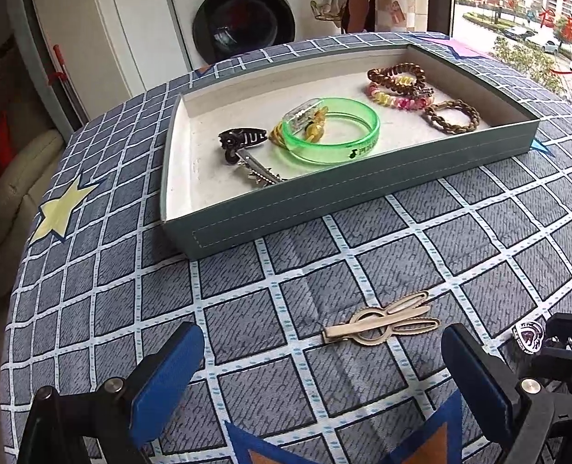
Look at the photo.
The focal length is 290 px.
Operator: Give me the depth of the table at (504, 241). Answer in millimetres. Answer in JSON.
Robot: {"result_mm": 135}
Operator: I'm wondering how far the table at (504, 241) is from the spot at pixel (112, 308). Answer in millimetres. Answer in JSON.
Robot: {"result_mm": 250}
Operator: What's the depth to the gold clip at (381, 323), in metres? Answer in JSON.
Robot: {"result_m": 0.121}
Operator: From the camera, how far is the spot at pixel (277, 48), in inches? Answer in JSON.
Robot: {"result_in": 16.7}
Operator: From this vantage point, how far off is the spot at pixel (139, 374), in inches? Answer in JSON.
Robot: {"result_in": 2.9}
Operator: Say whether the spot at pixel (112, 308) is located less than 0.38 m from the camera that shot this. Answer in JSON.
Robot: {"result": true}
